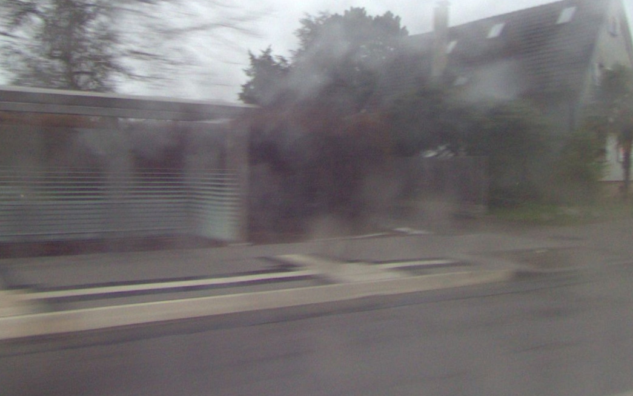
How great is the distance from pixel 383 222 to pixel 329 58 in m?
33.5

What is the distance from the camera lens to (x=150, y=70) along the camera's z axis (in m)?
13.5

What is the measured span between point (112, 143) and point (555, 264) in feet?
25.0

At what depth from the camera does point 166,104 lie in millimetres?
8590

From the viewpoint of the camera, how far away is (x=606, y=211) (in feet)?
66.0

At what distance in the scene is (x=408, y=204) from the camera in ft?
72.9

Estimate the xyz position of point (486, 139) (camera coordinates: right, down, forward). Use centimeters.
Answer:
(526, -180, 1958)

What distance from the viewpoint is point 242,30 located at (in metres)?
12.2

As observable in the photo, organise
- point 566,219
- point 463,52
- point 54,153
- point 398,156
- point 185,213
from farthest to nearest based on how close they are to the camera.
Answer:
point 463,52
point 398,156
point 566,219
point 54,153
point 185,213

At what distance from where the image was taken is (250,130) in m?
12.8

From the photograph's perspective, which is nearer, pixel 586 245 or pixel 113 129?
pixel 113 129

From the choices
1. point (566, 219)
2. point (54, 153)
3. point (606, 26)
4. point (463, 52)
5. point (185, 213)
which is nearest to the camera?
point (185, 213)

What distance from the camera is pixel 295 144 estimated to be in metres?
13.6

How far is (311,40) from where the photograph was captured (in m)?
47.2

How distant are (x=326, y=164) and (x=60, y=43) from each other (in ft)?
23.3

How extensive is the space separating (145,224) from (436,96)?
43.8 feet

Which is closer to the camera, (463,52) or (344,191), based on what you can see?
(344,191)

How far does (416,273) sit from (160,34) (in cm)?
619

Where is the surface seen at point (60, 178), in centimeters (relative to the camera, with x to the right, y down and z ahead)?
(-468, -33, 1044)

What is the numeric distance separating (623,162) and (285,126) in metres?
17.7

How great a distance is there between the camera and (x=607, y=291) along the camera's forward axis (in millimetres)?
8392

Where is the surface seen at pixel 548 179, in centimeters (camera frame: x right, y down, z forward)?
(865, -73, 2391)
